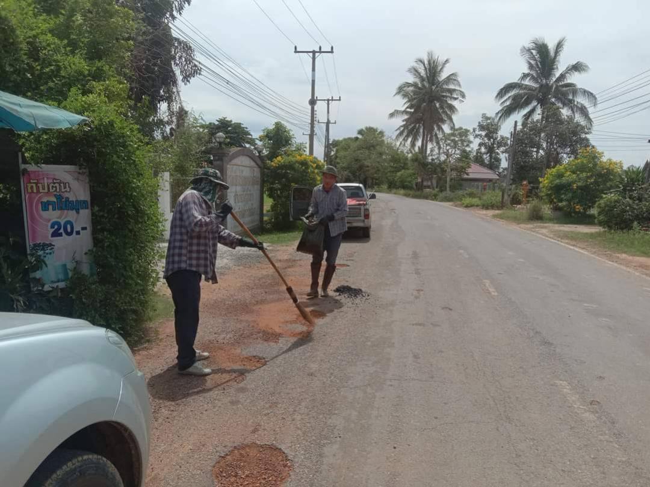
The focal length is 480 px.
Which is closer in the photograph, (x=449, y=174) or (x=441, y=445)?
(x=441, y=445)

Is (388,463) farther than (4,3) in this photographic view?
No

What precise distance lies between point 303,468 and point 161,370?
6.50 feet

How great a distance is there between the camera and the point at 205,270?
4.25 meters

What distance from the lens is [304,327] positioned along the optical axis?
5734 mm

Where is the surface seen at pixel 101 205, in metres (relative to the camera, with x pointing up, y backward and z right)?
(0.38, -4.82, -2.22)

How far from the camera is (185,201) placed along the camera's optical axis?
4.14 m

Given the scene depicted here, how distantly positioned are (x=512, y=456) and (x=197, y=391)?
243 centimetres

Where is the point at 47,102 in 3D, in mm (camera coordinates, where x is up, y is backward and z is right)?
(1433, -4922, -2819)

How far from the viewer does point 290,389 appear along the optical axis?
4.06 m

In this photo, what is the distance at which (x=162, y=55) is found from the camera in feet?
48.8

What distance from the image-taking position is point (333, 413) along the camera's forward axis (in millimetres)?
3658

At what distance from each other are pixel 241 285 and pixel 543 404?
5203 millimetres

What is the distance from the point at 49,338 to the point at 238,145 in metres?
34.2

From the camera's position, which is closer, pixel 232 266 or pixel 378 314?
pixel 378 314

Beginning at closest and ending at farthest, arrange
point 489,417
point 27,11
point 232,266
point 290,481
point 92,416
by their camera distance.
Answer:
point 92,416 < point 290,481 < point 489,417 < point 27,11 < point 232,266

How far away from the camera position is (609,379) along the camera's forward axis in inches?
173

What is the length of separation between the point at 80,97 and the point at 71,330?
10.9 ft

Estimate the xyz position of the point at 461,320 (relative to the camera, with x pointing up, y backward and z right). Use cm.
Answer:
(-99, -618, 174)

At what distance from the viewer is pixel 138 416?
7.27 ft

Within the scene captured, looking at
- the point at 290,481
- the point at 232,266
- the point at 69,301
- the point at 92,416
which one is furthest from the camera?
the point at 232,266

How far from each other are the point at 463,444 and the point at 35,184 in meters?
4.06

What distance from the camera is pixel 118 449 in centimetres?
221
